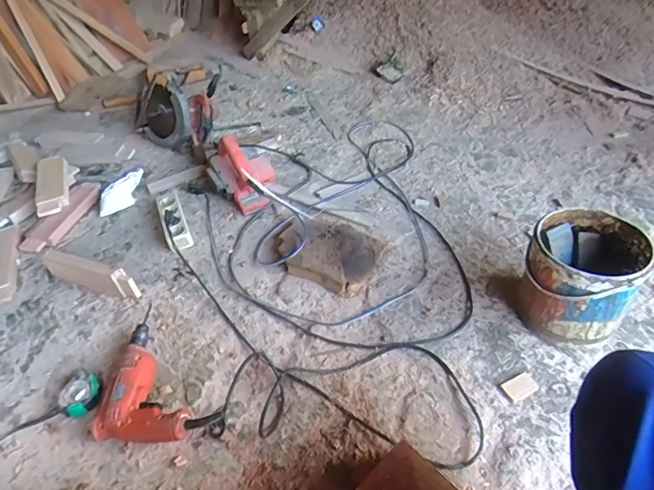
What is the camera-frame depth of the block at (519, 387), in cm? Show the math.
Edge pixels: (506, 395), (533, 378)
Physical span across the view ≈ 5.4 cm
Span in pixels = sqrt((533 - 506)^2 + (395 - 378)^2) = 32 px
Focal length ≈ 450 px
Distance = focal length * physical span / span in pixels = 450 * 5.4 / 32 = 75.9 cm
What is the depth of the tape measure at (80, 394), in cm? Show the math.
Edge pixels: (62, 412), (98, 377)
Physical span across the view ≈ 9.1 cm
Span in pixels = sqrt((98 - 62)^2 + (412 - 377)^2) = 50 px
Distance = focal length * physical span / span in pixels = 450 * 9.1 / 50 = 81.9 cm
